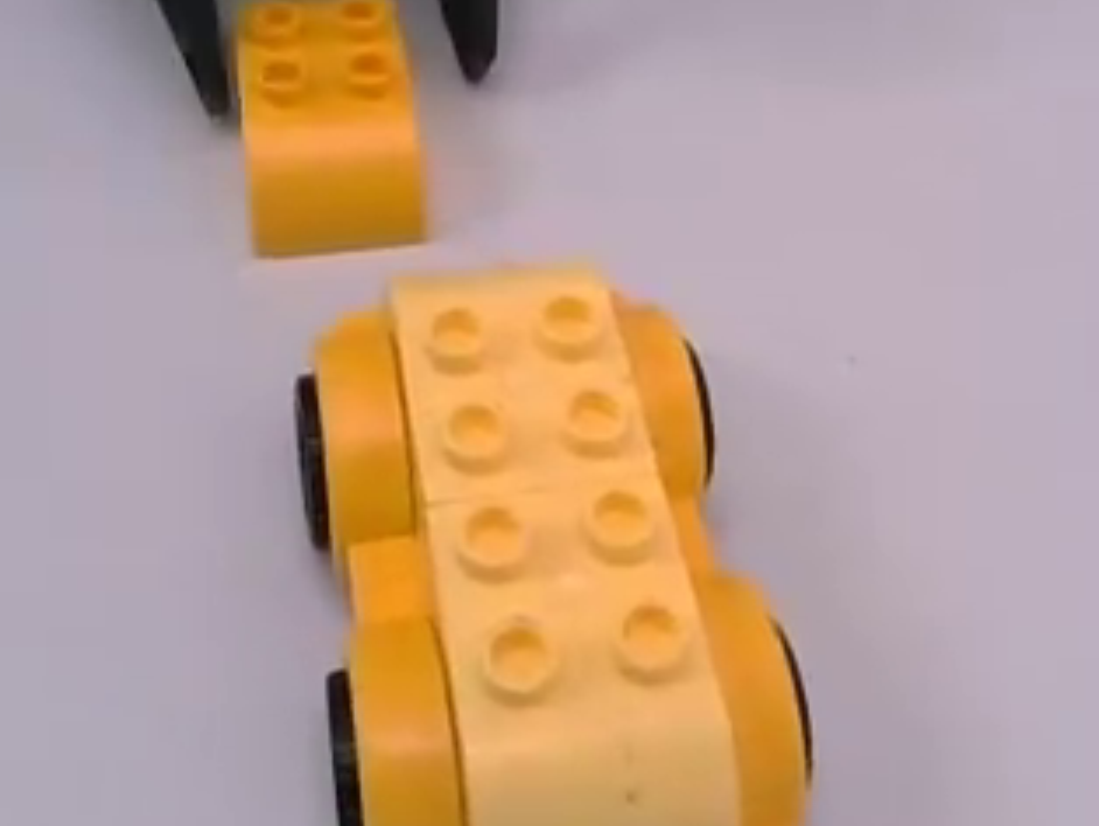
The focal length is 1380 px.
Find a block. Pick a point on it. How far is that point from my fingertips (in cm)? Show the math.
Where the fingertips would meet: pixel (567, 719), depth: about 9.5 cm
Block: pixel (330, 131), depth: about 24.3 cm
Forward = object depth - fingertip depth = 24.3 - 9.5 = 14.8 cm
Right of the fingertips: about -4.1 cm
Down from the fingertips: about -5.0 cm
Total distance = sqrt(forward^2 + right^2 + down^2) = sqrt(14.8^2 + (-4.1)^2 + (-5.0)^2) = 16.2 cm
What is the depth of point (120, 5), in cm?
29.3
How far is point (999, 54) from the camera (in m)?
0.306
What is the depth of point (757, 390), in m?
0.241
